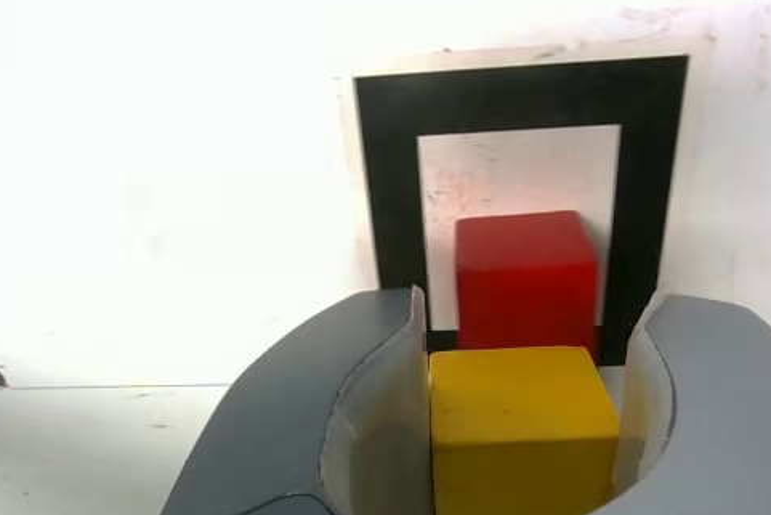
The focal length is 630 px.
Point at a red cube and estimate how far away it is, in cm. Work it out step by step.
Pixel: (524, 267)
Opposite edges: (457, 285), (597, 285)
Span in pixels = 597 - 457 = 140 px
True span ≈ 3.9 cm
Distance = focal length × true span / span in pixels = 630 × 3.9 / 140 = 17.6 cm
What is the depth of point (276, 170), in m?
0.203
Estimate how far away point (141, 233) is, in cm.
21.8
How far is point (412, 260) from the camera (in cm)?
21.8
